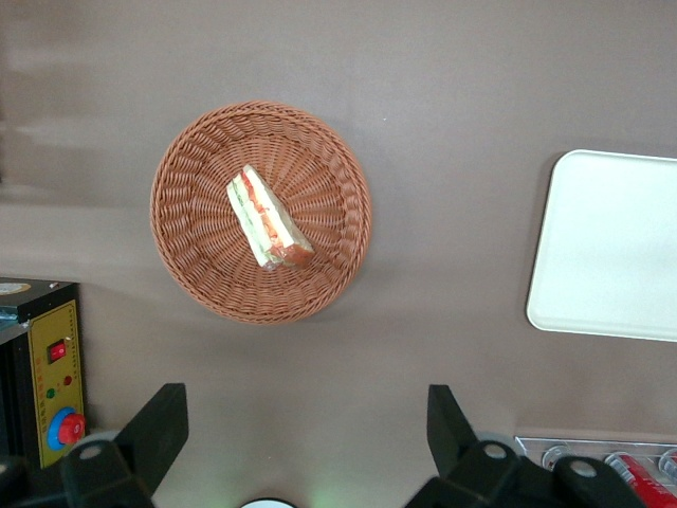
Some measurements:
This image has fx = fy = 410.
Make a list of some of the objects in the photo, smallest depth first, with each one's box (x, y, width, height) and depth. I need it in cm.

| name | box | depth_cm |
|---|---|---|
| wrapped sandwich | [226, 164, 88, 106] | 47.9 |
| black yellow control box | [0, 277, 85, 191] | 54.2 |
| brown wicker basket | [151, 102, 220, 222] | 59.0 |
| red can | [605, 452, 72, 56] | 59.8 |
| white tray | [527, 150, 150, 191] | 60.1 |
| clear plastic tray | [515, 437, 162, 57] | 66.6 |

